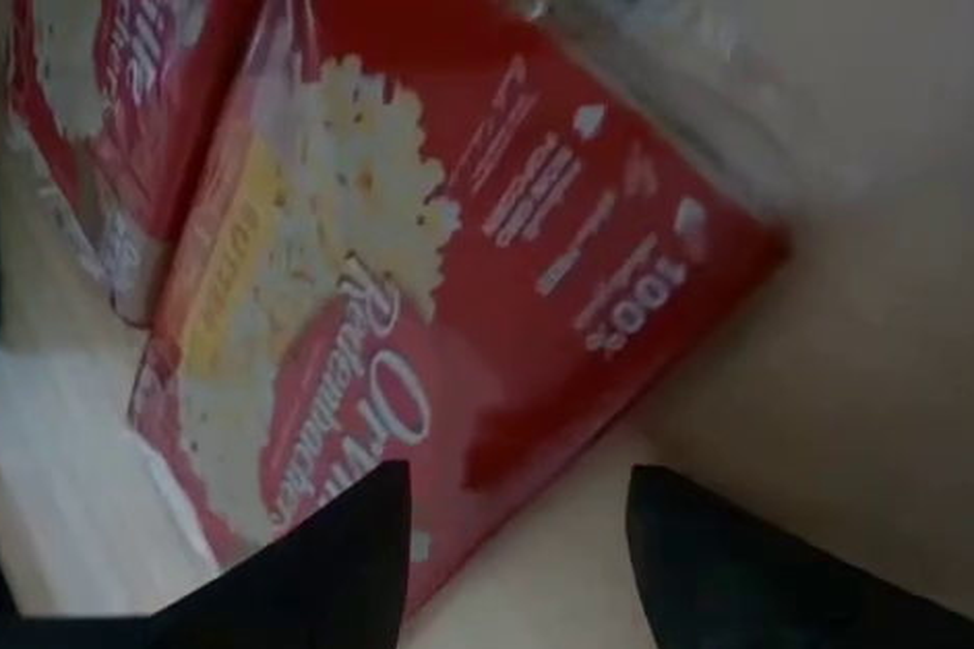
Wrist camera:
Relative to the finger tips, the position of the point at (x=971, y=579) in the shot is lower.
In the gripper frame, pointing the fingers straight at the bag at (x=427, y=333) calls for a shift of 17 mm to the left and 25 mm up.
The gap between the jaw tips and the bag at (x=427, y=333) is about 31 mm.
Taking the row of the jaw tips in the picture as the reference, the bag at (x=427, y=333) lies above it.
